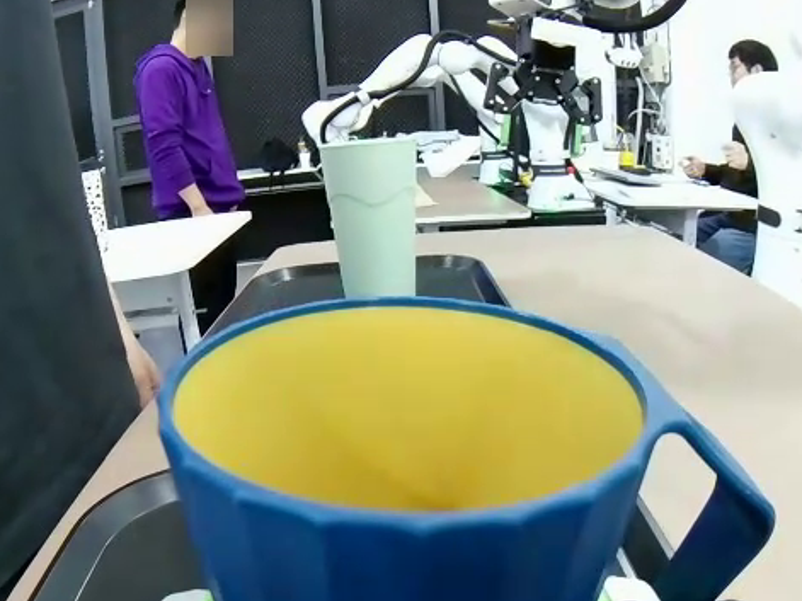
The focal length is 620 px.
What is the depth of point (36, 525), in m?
0.319
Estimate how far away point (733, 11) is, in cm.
310.3
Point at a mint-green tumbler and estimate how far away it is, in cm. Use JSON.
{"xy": [373, 215], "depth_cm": 52.0}
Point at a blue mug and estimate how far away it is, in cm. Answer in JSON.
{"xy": [423, 530], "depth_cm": 6.0}
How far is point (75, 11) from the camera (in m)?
3.762
